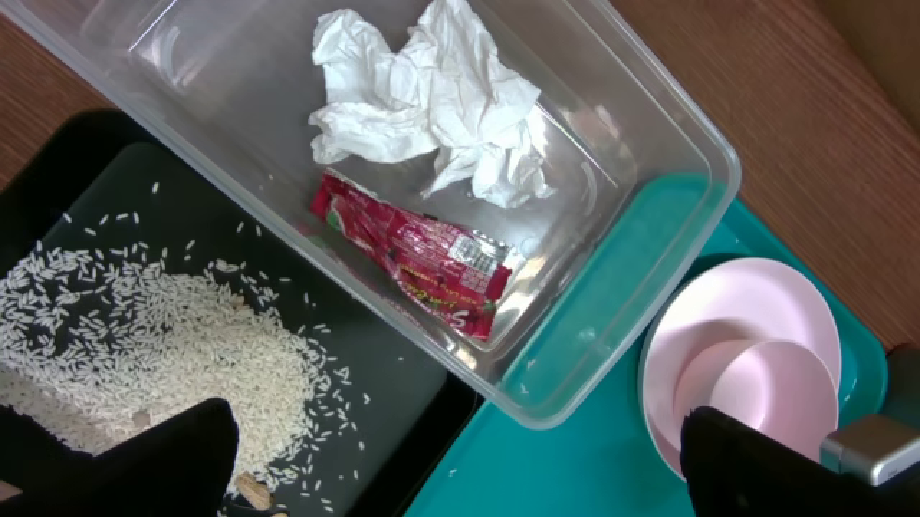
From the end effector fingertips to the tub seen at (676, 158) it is 24.3 centimeters.
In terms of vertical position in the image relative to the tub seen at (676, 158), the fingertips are further down.
